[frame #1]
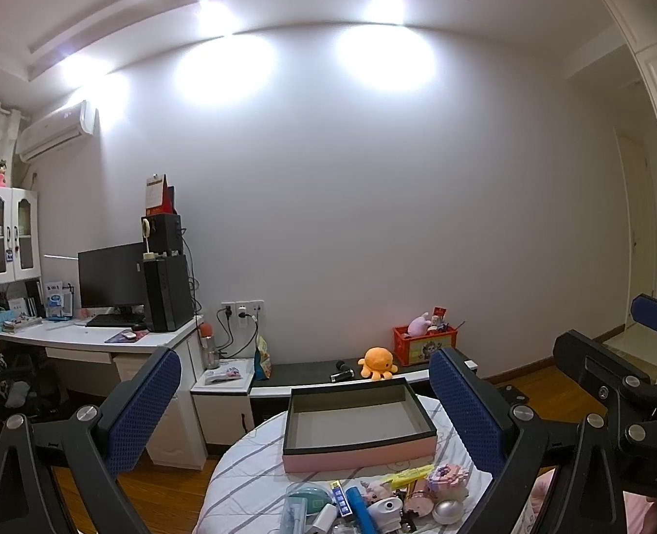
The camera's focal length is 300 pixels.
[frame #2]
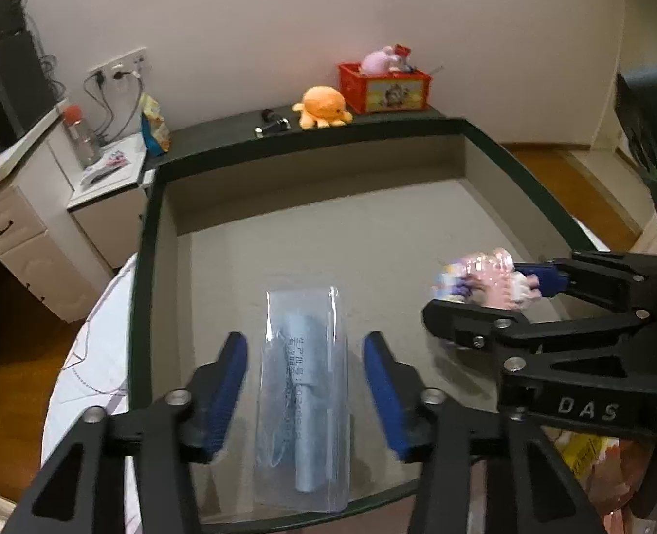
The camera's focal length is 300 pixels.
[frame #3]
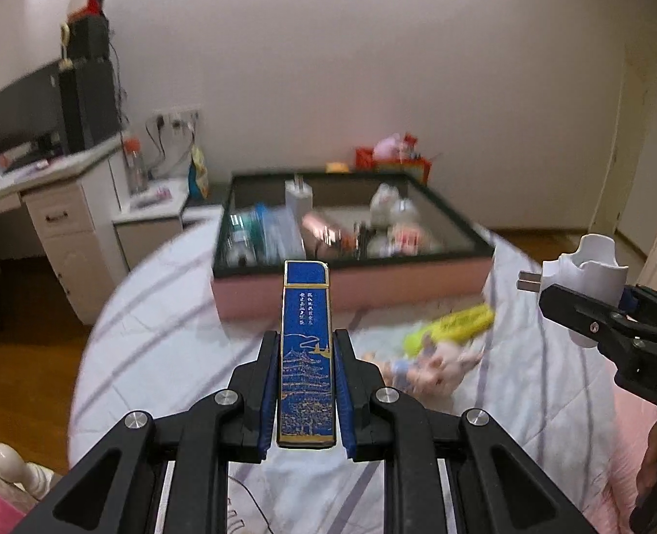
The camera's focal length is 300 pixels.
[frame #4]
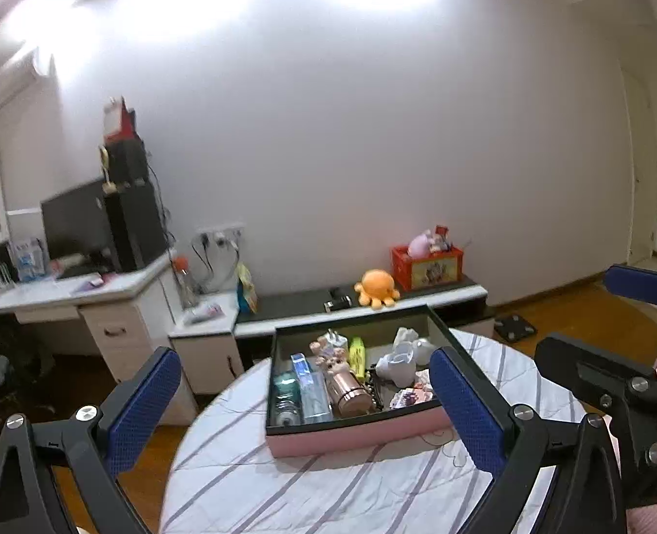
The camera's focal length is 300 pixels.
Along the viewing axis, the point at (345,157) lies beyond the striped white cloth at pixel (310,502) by 1.1 m.
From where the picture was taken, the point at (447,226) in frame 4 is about 1.5 m away.
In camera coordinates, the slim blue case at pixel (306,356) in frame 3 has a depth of 0.1 m.
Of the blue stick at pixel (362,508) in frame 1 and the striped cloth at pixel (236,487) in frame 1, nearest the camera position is the blue stick.
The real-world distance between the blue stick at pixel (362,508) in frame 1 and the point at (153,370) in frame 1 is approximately 0.4 m.
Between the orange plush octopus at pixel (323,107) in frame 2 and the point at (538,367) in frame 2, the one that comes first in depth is the point at (538,367) in frame 2.
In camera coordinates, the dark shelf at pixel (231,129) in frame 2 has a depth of 0.9 m.
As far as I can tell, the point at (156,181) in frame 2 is 0.2 m from the camera.
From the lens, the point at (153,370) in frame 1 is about 0.1 m away.
